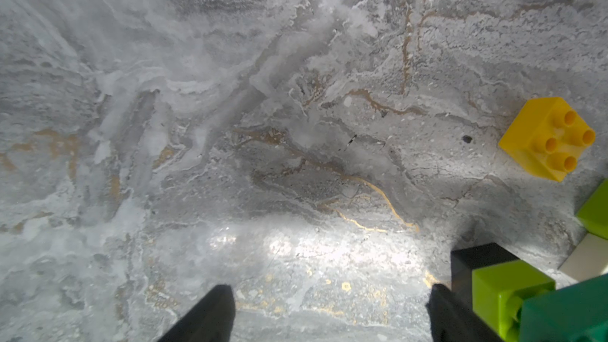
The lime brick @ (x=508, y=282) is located 9.2 centimetres from the end effector's fingertips.
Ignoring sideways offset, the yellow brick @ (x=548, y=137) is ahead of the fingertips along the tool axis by 5.9 centimetres.
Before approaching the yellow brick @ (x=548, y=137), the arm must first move 11.3 centimetres to the right and 4.0 centimetres up.
